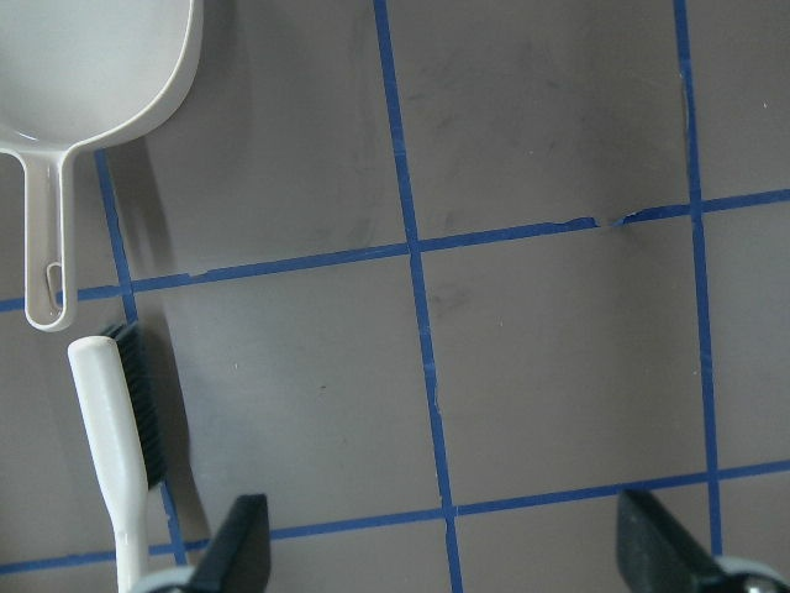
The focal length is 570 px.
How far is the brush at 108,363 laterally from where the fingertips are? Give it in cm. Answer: Left 23.5 centimetres.
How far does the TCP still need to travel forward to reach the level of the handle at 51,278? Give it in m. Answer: 0.267 metres.
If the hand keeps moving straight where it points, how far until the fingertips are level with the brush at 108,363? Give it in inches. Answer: 10.9 inches.
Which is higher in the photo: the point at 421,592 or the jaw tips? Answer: The jaw tips.
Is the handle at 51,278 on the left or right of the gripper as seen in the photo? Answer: Left.
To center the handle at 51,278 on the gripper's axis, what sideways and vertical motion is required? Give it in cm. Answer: Left 26.9 centimetres, up 4.7 centimetres.
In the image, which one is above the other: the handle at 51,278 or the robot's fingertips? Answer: The handle at 51,278.
